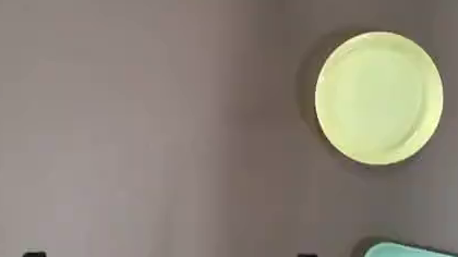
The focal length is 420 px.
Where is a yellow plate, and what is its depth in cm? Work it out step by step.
Pixel: (377, 101)
Endpoints: (378, 32), (378, 163)
Span in pixels = 163 - 32 = 131 px
Physical span ≈ 18.6 cm
Distance = focal length · physical span / span in pixels = 420 · 18.6 / 131 = 59.6 cm
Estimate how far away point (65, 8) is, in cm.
58.3
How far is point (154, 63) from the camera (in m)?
0.591
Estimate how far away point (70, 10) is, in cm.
58.3
